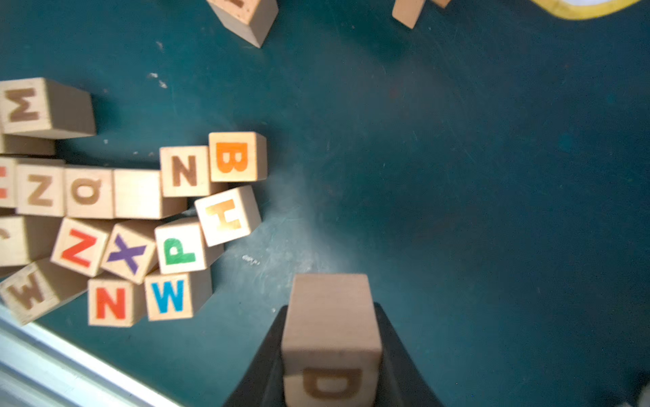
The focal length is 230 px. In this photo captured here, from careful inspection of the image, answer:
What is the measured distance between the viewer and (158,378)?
18.5 cm

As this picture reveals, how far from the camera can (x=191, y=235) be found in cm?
14.9

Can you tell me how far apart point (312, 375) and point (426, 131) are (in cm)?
17.0

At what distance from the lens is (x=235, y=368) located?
0.187 m

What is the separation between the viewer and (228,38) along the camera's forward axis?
0.170m

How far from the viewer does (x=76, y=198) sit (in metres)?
0.145

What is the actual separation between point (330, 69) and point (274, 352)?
0.561 feet

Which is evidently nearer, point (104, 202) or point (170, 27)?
point (104, 202)

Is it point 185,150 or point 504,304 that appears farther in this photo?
point 504,304

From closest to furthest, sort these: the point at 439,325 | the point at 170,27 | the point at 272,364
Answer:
the point at 272,364 < the point at 170,27 < the point at 439,325

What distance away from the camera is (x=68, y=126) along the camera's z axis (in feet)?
0.500

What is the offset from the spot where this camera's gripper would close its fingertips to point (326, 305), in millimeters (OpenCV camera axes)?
(-4, -16, -17)

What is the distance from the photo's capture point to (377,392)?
75 millimetres

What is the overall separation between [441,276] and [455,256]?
0.063 ft

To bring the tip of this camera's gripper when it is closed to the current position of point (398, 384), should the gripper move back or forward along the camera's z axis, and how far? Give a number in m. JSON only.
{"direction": "back", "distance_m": 0.034}

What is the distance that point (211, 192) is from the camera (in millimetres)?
150

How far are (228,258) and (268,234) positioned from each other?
0.037m

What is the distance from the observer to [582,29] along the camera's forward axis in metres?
0.177

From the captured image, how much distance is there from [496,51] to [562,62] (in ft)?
0.177

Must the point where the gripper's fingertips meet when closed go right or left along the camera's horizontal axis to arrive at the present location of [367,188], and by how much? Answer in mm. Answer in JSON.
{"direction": "right", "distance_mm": 30}

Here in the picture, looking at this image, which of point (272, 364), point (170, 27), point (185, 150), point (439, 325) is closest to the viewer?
point (272, 364)

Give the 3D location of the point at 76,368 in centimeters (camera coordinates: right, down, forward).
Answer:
(-19.8, 12.8, 18.2)

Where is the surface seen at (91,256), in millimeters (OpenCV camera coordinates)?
(-151, 37, 148)

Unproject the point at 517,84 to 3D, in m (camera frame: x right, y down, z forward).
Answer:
(0.153, -0.081, 0.178)

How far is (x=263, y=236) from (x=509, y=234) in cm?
19.9

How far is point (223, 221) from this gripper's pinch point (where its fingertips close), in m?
0.096
